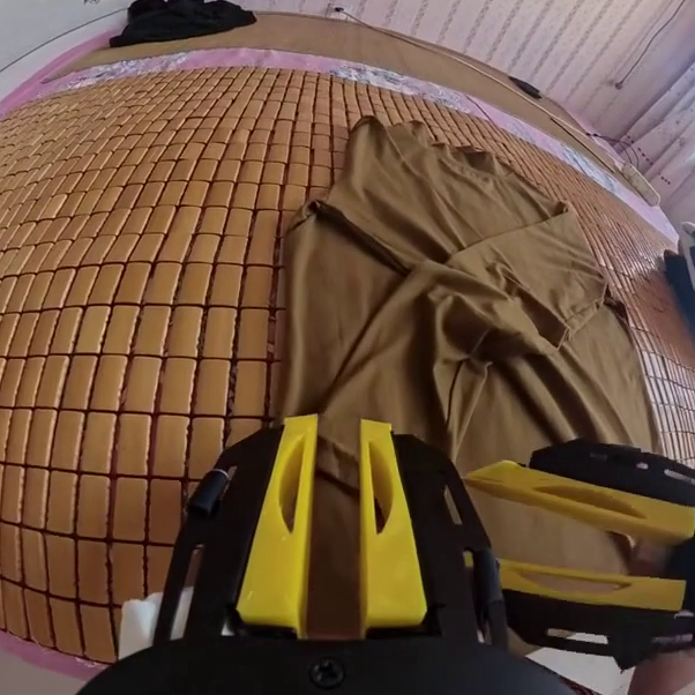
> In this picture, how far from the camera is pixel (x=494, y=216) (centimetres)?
36.3 centimetres.
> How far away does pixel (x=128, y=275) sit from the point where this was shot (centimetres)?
20.9 centimetres.
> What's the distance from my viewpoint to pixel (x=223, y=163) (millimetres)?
293 millimetres.
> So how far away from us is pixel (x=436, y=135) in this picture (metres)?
0.448 metres.
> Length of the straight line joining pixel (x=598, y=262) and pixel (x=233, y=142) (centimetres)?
52.2 centimetres.
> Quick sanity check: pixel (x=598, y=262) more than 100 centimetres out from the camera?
Nope.
